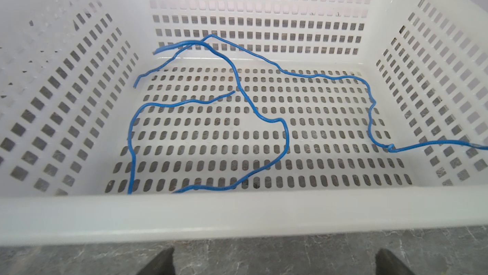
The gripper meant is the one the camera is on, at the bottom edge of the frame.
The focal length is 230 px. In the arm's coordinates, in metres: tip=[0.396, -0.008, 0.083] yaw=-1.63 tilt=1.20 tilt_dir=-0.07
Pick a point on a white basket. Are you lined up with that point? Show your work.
White basket: pixel (48, 49)
Going straight down, the gripper lands at: (271, 262)
Error right in the image: about -0.156 m
Error up in the image: about 0.122 m
Image right, in the arm's axes = (cos(yaw), sin(yaw)) = (cos(-1.63), sin(-1.63)) = (-0.059, -0.998)
Image up, in the arm's axes = (-sin(yaw), cos(yaw)) = (0.998, -0.059)
Move = error right * image right + error up * image up = -0.156 * (-0.059, -0.998) + 0.122 * (0.998, -0.059) = (0.131, 0.148) m
Goal = tip + move = (0.396, -0.008) + (0.131, 0.148) = (0.527, 0.140) m
Distance to move = sqrt(0.131^2 + 0.148^2) = 0.198 m
Lined up (within 0.02 m)? 0.198 >= 0.02, so no
